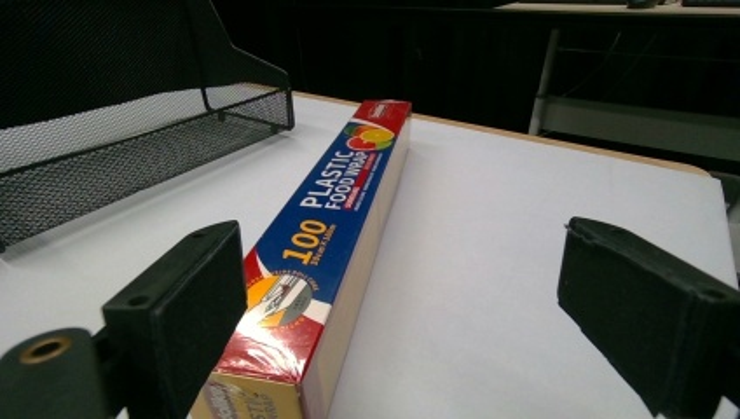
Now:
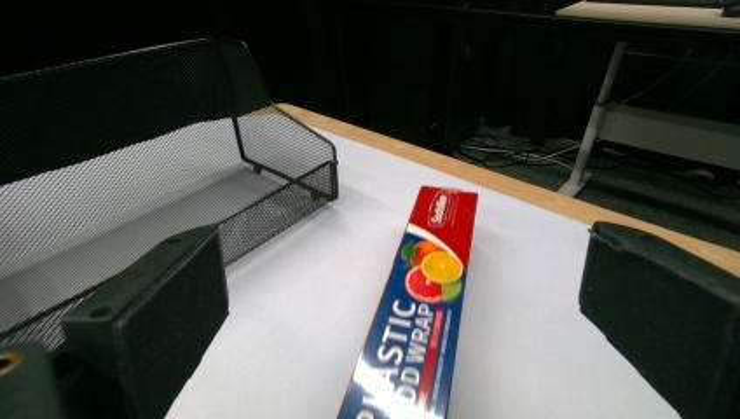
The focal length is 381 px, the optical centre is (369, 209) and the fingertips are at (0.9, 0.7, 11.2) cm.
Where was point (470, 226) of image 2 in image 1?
[402, 118]
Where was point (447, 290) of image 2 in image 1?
[379, 144]
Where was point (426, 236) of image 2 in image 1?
[366, 123]
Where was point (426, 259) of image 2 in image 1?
[364, 133]
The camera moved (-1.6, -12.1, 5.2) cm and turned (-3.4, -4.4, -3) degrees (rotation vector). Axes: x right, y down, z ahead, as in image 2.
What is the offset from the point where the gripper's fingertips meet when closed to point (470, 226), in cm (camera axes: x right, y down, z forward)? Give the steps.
Match in image 1: (402, 118)
Lens distortion: small
Without the rotation = (402, 118) rotated by (3.4, 4.4, 3) degrees = (438, 95)
Parallax in y = 95 - 226 = -131 px
Pixels from centre = 95 - 209 = -114 px
Depth = (focal length * move down - pixels from centre * move ahead) / parallax = (381 * (-12.1) - (-114) * 5.2) / (-131) = (-4610.1 - (-592.8)) / (-131) = -4017.3 / (-131) = 30.7 cm
Right of the camera = (x - centre x) * depth / focal length = (470 - 369) * 30.7 / 381 = 8.1 cm
Down from the camera = (y - centre y) * depth / focal length = (226 - 209) * 30.7 / 381 = 1.4 cm
Offset = (right, down, depth) - fingertips = (8.1, 1.4, 30.7) - (0.9, 0.7, 11.2) = (7.2, 0.7, 19.5) cm
Would the fingertips close on that exact spot? no
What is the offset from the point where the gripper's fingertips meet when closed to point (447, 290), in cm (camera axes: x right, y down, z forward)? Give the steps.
Match in image 1: (379, 144)
Lens distortion: small
Without the rotation = (379, 144) rotated by (3.4, 4.4, 3) degrees = (413, 121)
Parallax in y = 121 - 290 = -169 px
Pixels from centre = 121 - 209 = -88 px
Depth = (focal length * move down - pixels from centre * move ahead) / parallax = (381 * (-12.1) - (-88) * 5.2) / (-169) = (-4610.1 - (-457.6)) / (-169) = -4152.5 / (-169) = 24.6 cm
Right of the camera = (x - centre x) * depth / focal length = (447 - 369) * 24.6 / 381 = 5.0 cm
Down from the camera = (y - centre y) * depth / focal length = (290 - 209) * 24.6 / 381 = 5.2 cm
Offset = (right, down, depth) - fingertips = (5.0, 5.2, 24.6) - (0.9, 0.7, 11.2) = (4.1, 4.5, 13.4) cm
Would the fingertips close on that exact spot? no
